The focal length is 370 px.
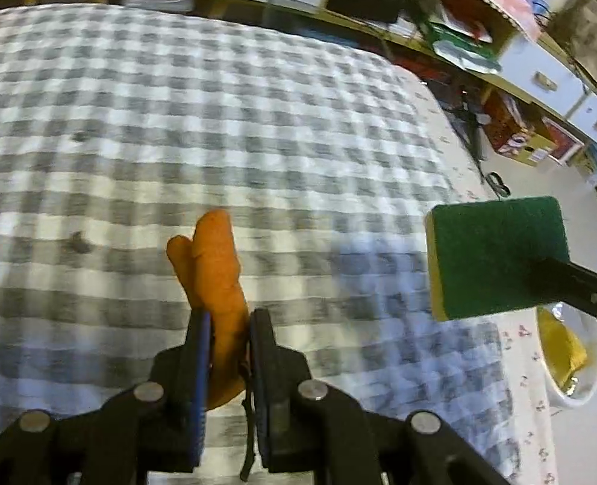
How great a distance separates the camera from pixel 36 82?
9.01 inches

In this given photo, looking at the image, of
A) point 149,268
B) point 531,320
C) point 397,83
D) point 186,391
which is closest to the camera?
point 186,391

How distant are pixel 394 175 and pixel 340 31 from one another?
25.61 inches

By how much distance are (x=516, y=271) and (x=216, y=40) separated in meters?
0.338

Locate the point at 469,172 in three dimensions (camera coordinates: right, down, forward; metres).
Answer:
(0.197, -0.075, 0.385)

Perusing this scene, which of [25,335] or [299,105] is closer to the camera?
[25,335]

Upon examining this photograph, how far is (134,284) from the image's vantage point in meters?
0.196

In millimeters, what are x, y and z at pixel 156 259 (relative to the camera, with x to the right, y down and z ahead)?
(-84, 10, 208)

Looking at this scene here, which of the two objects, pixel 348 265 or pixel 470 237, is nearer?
pixel 470 237

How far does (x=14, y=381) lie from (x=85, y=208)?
11.5cm

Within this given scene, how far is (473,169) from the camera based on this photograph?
39.0cm

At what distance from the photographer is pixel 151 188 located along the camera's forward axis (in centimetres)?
22.9

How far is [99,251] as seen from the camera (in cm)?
19.5

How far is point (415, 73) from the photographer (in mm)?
925

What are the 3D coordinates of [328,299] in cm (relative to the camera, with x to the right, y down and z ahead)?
(2.0, 3.7, 23.8)

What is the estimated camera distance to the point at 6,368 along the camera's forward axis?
140 mm

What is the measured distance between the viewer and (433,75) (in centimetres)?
95.1

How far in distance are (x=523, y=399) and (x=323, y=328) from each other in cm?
21.2

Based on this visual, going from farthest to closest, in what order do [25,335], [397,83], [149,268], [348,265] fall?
[397,83] → [348,265] → [149,268] → [25,335]

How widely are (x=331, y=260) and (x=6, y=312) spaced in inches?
8.12

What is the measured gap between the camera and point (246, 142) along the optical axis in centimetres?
27.8

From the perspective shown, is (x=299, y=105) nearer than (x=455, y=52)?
Yes

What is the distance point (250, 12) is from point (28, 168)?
67.8cm
